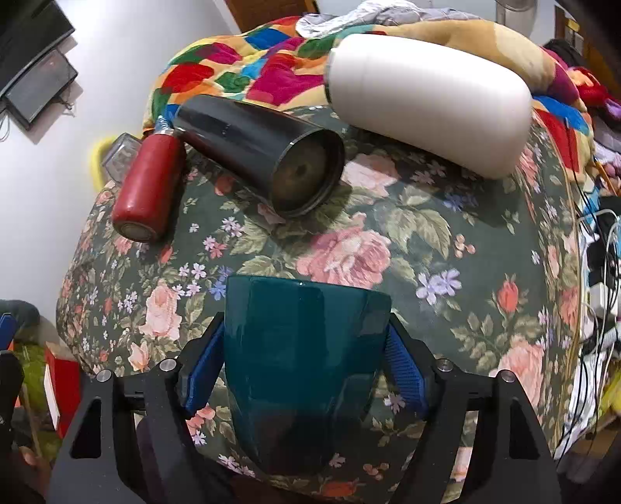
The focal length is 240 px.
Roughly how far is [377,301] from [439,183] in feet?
0.369

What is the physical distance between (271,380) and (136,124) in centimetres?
170.1

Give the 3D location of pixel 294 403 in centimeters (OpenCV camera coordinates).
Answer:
(-0.3, 5.4, 7.6)

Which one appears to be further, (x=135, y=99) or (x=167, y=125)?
(x=135, y=99)

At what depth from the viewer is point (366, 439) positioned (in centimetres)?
10.5

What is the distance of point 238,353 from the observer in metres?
0.081

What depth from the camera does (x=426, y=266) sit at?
132mm

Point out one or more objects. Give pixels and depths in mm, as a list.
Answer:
- dark teal cup (303, 349): 76 mm

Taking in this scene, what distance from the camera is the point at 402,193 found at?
6.02 inches

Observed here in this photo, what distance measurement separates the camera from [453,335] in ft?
0.368

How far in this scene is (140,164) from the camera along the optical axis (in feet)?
0.619

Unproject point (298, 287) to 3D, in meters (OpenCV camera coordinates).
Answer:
(-0.001, 0.010, 0.076)

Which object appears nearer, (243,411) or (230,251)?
(243,411)

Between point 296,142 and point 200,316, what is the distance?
14.0cm

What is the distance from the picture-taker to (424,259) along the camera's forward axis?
0.133m

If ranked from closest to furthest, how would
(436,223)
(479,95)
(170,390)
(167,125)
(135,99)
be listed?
(170,390) → (479,95) → (436,223) → (167,125) → (135,99)

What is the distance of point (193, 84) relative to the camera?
0.487 metres

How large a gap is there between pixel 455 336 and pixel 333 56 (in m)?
0.195
